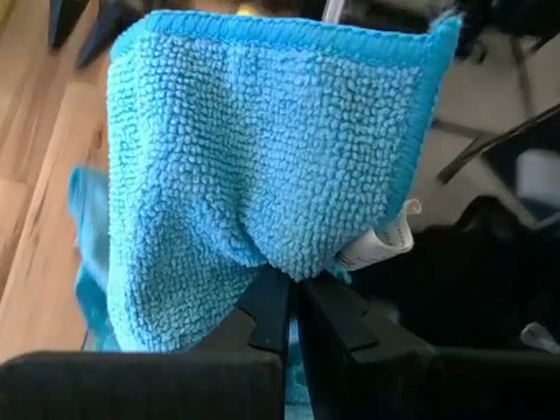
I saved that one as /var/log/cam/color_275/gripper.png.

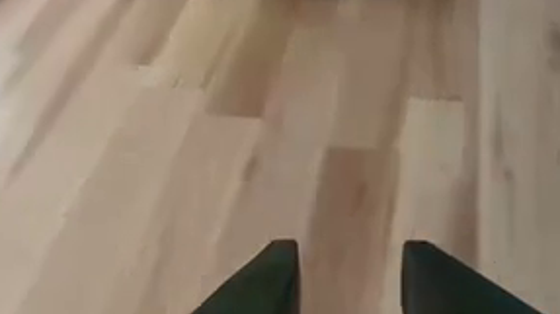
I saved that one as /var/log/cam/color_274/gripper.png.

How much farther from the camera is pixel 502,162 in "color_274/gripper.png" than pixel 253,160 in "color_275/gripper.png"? 10.2 in
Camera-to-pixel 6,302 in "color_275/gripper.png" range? 14.1 in
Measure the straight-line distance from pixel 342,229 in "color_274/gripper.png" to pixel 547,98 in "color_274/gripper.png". 6.4 in
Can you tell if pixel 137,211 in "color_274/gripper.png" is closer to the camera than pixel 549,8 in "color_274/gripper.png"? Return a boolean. true
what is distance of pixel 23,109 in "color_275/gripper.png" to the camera 16.7 in
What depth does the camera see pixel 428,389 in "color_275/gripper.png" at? 1.5 in
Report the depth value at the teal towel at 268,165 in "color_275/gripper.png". 3.6 in
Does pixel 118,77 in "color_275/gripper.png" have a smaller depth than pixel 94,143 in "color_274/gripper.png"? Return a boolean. true
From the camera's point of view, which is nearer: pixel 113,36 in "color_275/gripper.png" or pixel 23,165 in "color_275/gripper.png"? pixel 113,36 in "color_275/gripper.png"
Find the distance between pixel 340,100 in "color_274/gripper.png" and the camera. 15.8 in
